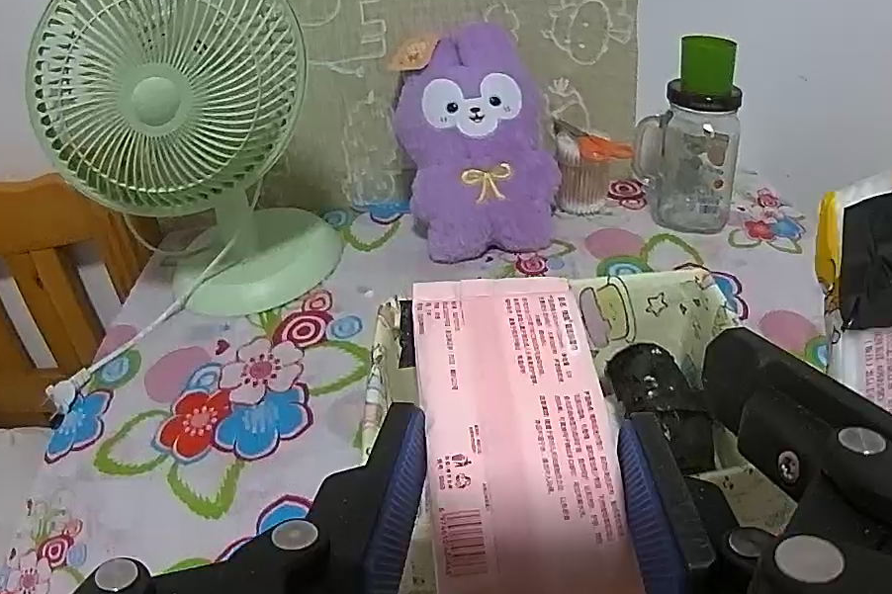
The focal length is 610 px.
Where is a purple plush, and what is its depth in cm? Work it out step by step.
Position in the image: (486, 184)
Edge pixels: (410, 156), (538, 129)
Size in pixels = √((538 - 410)² + (156 - 129)²) = 131 px
Real size ≈ 12.0 cm
Depth = focal length · real size / size in pixels = 610 · 12.0 / 131 = 55.9 cm
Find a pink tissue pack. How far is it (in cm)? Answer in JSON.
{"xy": [540, 585], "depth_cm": 10.2}
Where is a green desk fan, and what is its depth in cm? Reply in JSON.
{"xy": [166, 58], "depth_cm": 33.9}
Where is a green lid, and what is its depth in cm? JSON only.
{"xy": [705, 54], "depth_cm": 50.5}
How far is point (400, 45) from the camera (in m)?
0.58
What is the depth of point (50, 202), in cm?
54.1
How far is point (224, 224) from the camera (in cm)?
51.6
